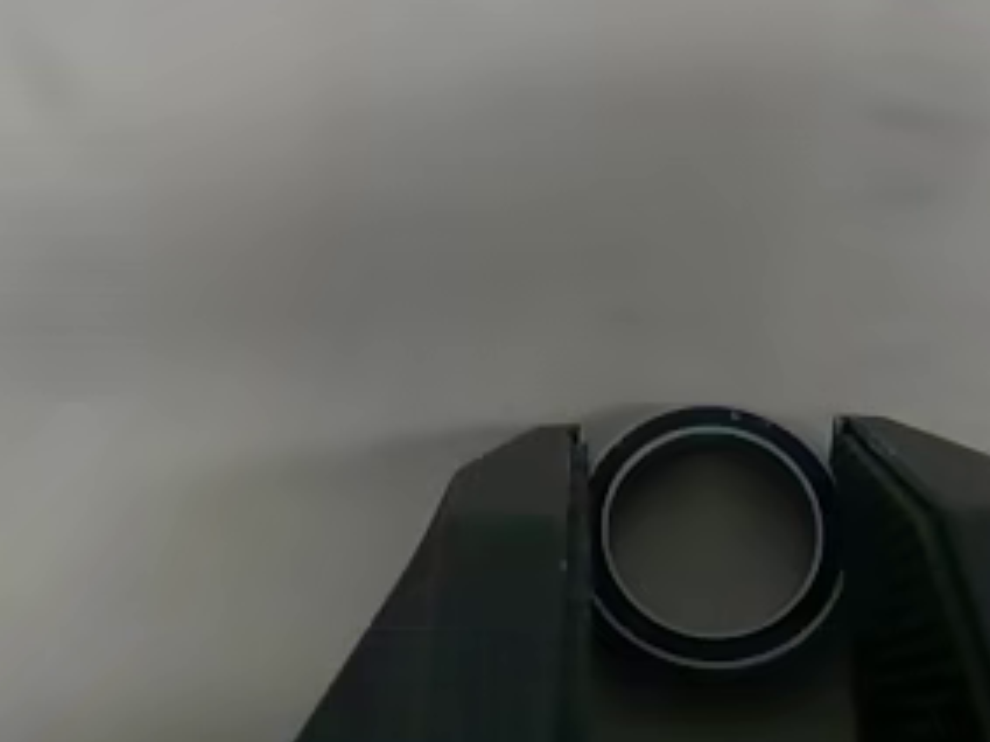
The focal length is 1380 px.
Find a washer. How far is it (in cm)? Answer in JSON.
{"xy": [701, 425], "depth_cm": 10.4}
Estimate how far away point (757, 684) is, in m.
0.096
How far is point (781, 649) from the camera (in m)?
0.096
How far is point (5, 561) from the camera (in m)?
0.099
